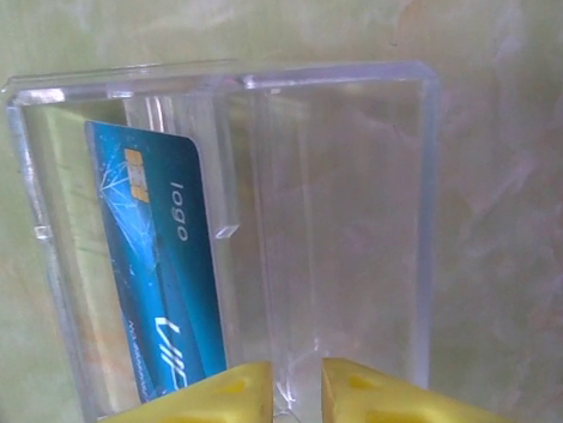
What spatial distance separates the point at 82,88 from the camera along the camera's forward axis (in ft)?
0.389

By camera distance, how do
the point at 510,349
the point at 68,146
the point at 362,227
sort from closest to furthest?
the point at 68,146, the point at 362,227, the point at 510,349

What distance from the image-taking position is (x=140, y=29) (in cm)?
11.7

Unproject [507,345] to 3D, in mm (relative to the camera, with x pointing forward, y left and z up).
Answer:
(170, -83, -49)

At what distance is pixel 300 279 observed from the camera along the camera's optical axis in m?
0.146

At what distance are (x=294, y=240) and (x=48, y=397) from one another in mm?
89

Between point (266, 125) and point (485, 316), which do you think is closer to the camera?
point (266, 125)

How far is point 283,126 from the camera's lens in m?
0.130

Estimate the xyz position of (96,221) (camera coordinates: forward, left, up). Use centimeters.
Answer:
(13.0, 5.1, -0.3)

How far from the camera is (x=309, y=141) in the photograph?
0.133 meters

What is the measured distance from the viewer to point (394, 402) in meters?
0.072

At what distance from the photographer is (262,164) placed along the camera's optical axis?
5.21 inches

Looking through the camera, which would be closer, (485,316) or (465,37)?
(465,37)

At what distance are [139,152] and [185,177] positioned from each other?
16 mm

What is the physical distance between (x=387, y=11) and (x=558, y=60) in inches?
2.27

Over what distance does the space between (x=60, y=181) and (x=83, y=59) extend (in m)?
0.033

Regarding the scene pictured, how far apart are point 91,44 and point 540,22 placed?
0.126 meters

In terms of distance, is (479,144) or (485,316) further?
(485,316)

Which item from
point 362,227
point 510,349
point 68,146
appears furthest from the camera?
point 510,349

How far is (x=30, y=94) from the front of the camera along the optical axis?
117 mm

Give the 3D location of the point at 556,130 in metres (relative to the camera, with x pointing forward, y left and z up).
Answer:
(0.145, -0.088, 0.026)

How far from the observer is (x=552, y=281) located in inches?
6.45

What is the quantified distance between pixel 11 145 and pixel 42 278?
3.8cm
